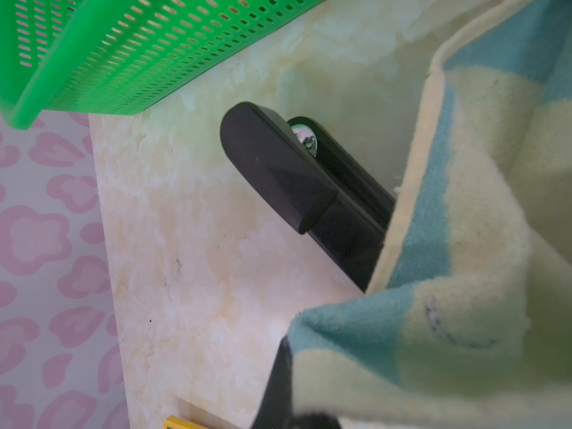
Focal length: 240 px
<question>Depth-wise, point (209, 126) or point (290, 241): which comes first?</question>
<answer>Point (290, 241).</answer>
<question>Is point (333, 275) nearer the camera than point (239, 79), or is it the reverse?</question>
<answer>Point (333, 275).</answer>
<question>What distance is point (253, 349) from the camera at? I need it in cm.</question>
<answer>19.5 centimetres.</answer>
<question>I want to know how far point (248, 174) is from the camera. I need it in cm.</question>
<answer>10.9 centimetres.</answer>
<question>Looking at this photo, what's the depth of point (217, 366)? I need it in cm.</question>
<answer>22.0 centimetres.</answer>
